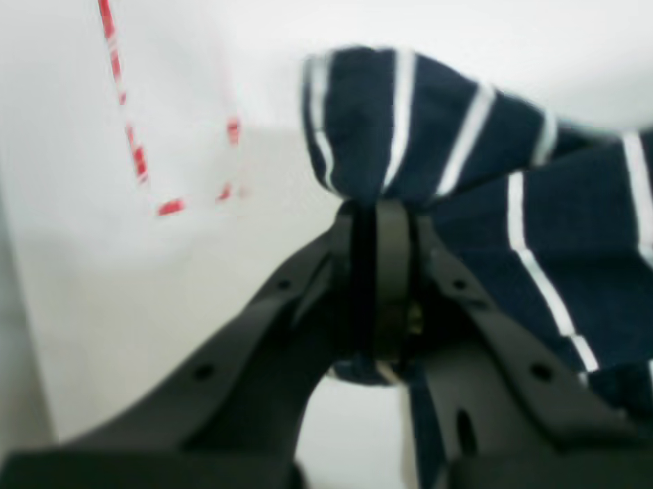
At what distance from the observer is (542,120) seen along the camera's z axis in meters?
0.143

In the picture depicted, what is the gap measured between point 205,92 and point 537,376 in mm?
242

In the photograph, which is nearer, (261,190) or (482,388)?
(482,388)

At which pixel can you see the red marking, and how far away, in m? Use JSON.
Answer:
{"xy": [140, 166], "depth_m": 0.276}

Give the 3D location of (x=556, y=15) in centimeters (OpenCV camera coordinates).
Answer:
(9.5, -9.6, 14.5)

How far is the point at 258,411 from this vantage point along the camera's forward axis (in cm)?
6.9

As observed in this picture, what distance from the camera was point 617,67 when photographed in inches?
5.33

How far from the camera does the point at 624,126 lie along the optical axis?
135 mm

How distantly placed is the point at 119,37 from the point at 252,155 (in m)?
0.145

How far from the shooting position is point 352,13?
191 mm

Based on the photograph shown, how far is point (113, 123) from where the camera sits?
0.947 ft

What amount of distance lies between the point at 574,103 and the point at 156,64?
0.250 meters

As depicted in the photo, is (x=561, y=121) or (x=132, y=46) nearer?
(x=561, y=121)

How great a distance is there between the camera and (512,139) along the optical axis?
0.463 feet

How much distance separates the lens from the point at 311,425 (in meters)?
0.217

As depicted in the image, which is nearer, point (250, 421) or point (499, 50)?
point (250, 421)

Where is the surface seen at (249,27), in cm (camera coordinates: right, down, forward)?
(-4.3, -12.4, 22.4)

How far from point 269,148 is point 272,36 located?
0.201 feet
